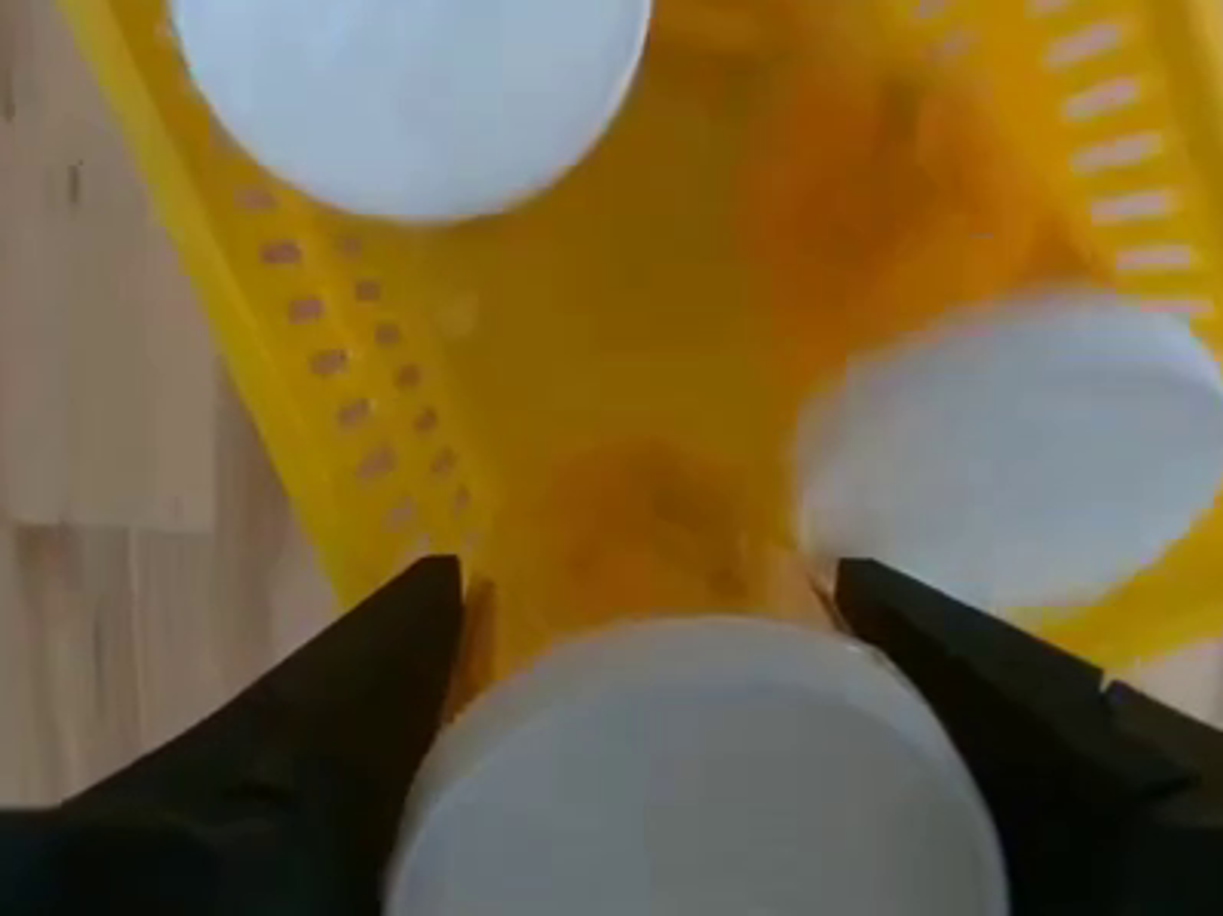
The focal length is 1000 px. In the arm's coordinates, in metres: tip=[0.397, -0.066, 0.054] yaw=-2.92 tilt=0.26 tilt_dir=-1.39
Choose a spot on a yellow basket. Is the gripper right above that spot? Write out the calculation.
Yellow basket: at (433, 375)
Going straight down, the gripper lands at: (665, 596)
Gap right in the image ≈ -0.032 m
Gap up in the image ≈ 0.022 m
Image right, in the arm's axes = (cos(yaw), sin(yaw)) = (cos(-2.92), sin(-2.92)) = (-0.976, -0.220)
Image up, in the arm's axes = (-sin(yaw), cos(yaw)) = (0.220, -0.976)
Move = gap right × image right + gap up × image up = -0.032 × (-0.976, -0.220) + 0.022 × (0.220, -0.976) = (0.036, -0.014) m
New position = tip + move = (0.397, -0.066) + (0.036, -0.014) = (0.433, -0.080) m
Length of the move = √(0.036² + (-0.014)²) = 0.039 m
Lined up (within 0.02 m)? 0.039 ≥ 0.02, so no
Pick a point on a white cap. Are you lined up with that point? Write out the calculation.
White cap: at (412, 7)
Going straight down, the gripper lands at: (665, 596)
Gap right in the image ≈ -0.026 m
Gap up in the image ≈ 0.058 m
Image right, in the arm's axes = (cos(yaw), sin(yaw)) = (cos(-2.92), sin(-2.92)) = (-0.976, -0.220)
Image up, in the arm's axes = (-sin(yaw), cos(yaw)) = (0.220, -0.976)
Move = gap right × image right + gap up × image up = -0.026 × (-0.976, -0.220) + 0.058 × (0.220, -0.976) = (0.038, -0.051) m
New position = tip + move = (0.397, -0.066) + (0.038, -0.051) = (0.435, -0.117) m
Length of the move = √(0.038² + (-0.051)²) = 0.064 m
Lined up (within 0.02 m)? 0.064 ≥ 0.02, so no
